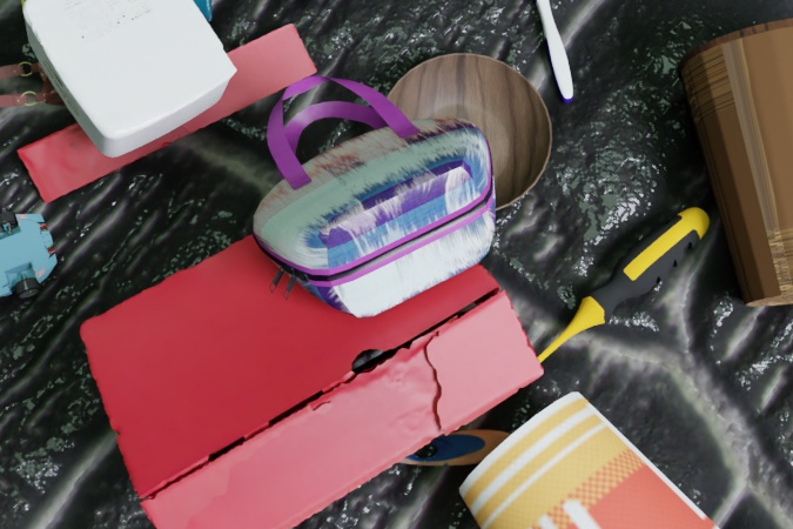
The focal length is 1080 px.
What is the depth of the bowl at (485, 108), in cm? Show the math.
Edges: (416, 65), (535, 185)
Physical size ≈ 11.8 cm
Apparent size = √((535 - 416)² + (185 - 65)²) = 169 px
Depth = focal length × physical size / apparent size = 1080 × 11.8 / 169 = 75.4 cm
